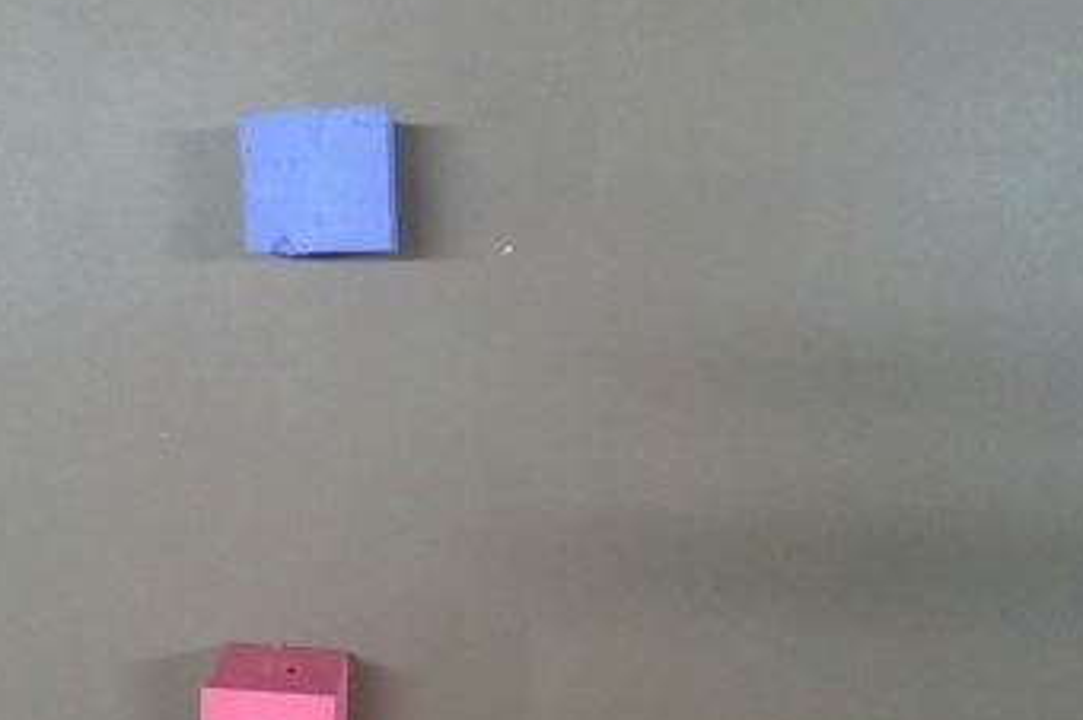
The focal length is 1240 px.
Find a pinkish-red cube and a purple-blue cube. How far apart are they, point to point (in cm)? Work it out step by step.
Pinkish-red cube: at (272, 712), depth: about 54.6 cm
Purple-blue cube: at (313, 160), depth: about 50.9 cm
Difference in the image plane: about 23.7 cm
Depth difference = 54.6 - 50.9 = 3.7 cm
Distance = sqrt(difference in the image plane^2 + depth difference^2) = sqrt(23.7^2 + 3.7^2) = 24.0 cm
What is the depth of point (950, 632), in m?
0.584
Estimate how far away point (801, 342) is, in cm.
56.9
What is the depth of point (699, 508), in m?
0.582
